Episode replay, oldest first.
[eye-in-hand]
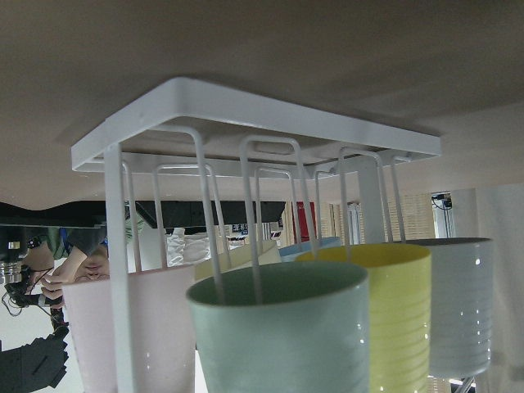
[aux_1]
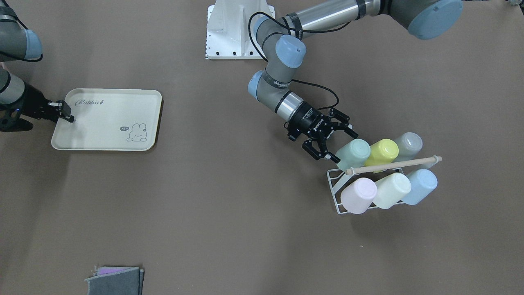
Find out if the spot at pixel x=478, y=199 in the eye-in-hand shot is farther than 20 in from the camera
Yes.
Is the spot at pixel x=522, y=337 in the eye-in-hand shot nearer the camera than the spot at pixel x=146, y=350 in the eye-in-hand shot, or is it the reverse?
spot at pixel x=146, y=350 in the eye-in-hand shot
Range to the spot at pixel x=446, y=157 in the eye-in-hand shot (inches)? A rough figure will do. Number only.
16
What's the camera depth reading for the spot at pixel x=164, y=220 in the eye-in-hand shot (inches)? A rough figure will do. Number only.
26
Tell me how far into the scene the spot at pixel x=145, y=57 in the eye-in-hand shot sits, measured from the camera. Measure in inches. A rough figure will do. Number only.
5
